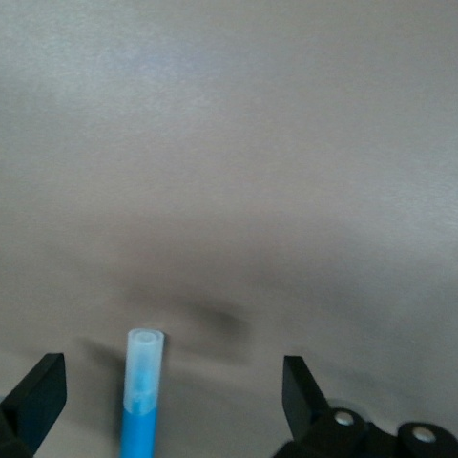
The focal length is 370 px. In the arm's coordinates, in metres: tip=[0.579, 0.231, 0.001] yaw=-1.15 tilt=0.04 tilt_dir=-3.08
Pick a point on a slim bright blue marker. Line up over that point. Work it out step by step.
Slim bright blue marker: pixel (141, 391)
Spot straight below the gripper: (179, 357)
Gap right in the image ≈ -0.017 m
Gap up in the image ≈ -0.014 m
Image right, in the arm's axes = (cos(yaw), sin(yaw)) = (cos(-1.15), sin(-1.15)) = (0.408, -0.913)
Image up, in the arm's axes = (-sin(yaw), cos(yaw)) = (0.913, 0.408)
Move = gap right * image right + gap up * image up = -0.017 * (0.408, -0.913) + (-0.014) * (0.913, 0.408) = (-0.020, 0.010) m
Goal = tip + move = (0.579, 0.231) + (-0.020, 0.010) = (0.559, 0.241) m
Distance to move = sqrt((-0.020)^2 + 0.010^2) = 0.022 m
Lined up before moving (within 0.02 m)? 0.022 >= 0.02, so no
